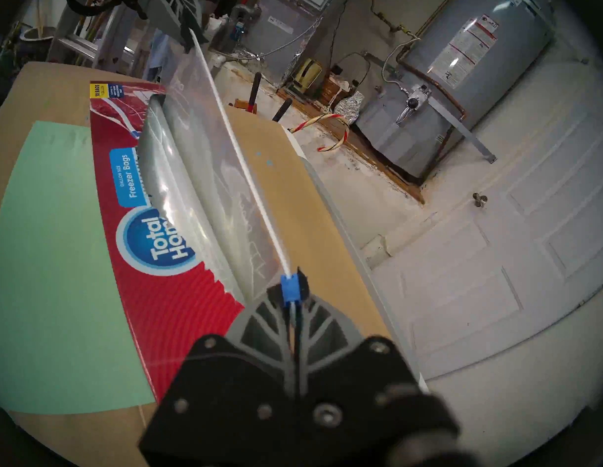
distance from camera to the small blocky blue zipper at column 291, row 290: 4.2 inches
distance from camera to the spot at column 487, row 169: 47.1 inches
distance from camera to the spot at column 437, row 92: 46.2 inches
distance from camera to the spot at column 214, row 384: 2.3 inches
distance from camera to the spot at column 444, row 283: 44.3 inches
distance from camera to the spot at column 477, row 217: 45.0 inches
